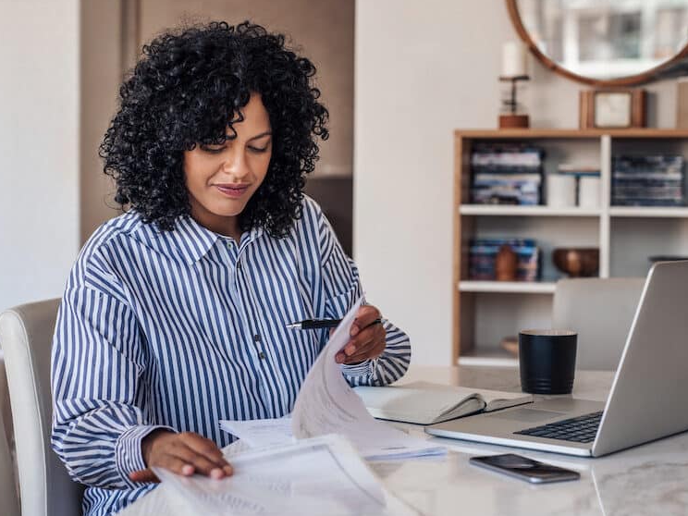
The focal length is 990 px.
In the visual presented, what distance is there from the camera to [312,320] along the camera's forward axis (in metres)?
1.31

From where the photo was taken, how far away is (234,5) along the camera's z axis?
4591mm

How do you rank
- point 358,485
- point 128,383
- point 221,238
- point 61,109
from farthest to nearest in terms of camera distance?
point 61,109, point 221,238, point 128,383, point 358,485

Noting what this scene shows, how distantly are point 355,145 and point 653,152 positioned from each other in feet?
3.32

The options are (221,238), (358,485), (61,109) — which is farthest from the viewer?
(61,109)

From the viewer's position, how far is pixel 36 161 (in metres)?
3.85

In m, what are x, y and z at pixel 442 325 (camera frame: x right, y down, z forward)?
(0.35, 0.24, 3.48)

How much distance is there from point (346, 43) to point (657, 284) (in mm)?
3607

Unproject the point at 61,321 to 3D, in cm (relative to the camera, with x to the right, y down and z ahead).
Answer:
(-35, 8, 125)

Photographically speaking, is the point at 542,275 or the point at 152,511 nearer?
the point at 152,511

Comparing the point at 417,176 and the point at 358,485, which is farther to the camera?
the point at 417,176

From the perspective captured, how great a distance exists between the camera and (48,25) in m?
3.82

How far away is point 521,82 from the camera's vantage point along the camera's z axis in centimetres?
334

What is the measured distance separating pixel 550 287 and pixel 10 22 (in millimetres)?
2299

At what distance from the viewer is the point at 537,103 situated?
132 inches

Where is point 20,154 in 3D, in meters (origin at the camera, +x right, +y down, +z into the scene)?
(-1.25, -0.40, 3.86)

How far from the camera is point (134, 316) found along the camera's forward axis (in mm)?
1296

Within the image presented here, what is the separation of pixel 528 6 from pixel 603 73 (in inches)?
13.3

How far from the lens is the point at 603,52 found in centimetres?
327

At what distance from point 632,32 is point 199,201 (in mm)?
2251

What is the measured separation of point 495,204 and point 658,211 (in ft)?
1.64

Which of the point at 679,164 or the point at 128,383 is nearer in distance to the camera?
the point at 128,383

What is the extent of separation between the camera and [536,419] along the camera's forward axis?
127 centimetres
